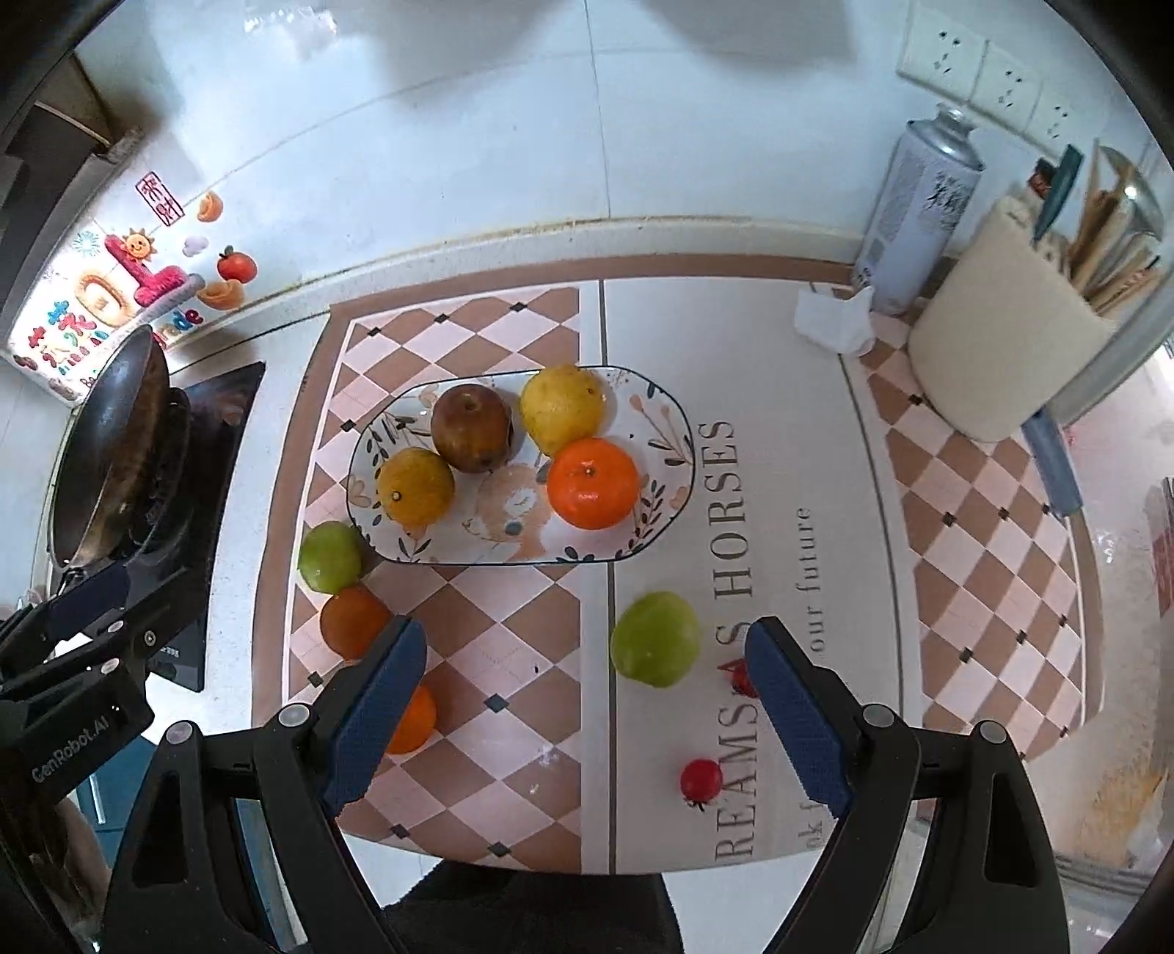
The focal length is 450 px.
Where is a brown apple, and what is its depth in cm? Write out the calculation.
Position in the image: (470, 428)
Opposite edges: (469, 383), (474, 473)
Size in the image = sqrt((474 - 469)^2 + (473 - 383)^2) = 90 px
Actual size: about 6.7 cm
Depth = focal length * actual size / size in the image = 450 * 6.7 / 90 = 33.5 cm
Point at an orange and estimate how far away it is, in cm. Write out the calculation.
Position in the image: (593, 482)
Opposite edges: (551, 463), (635, 505)
Size in the image = sqrt((635 - 551)^2 + (505 - 463)^2) = 94 px
Actual size: about 6.2 cm
Depth = focal length * actual size / size in the image = 450 * 6.2 / 94 = 29.7 cm
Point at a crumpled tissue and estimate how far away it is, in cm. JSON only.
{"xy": [837, 318], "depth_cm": 36.6}
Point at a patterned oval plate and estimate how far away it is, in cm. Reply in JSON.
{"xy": [668, 455], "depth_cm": 33.4}
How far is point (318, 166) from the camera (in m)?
0.29
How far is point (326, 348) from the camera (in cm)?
44.4
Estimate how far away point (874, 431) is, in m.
0.34
